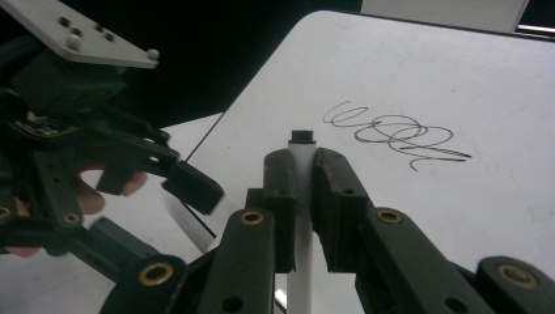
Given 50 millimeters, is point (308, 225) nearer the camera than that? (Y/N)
N.
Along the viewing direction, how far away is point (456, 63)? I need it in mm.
Depth: 254 millimeters.
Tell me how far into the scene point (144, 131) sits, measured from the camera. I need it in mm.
The camera is 205 millimeters from point (144, 131).
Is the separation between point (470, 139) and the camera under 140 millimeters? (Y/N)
N.
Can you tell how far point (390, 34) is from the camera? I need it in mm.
About 302 millimeters.
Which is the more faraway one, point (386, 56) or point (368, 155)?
Point (386, 56) is further away.
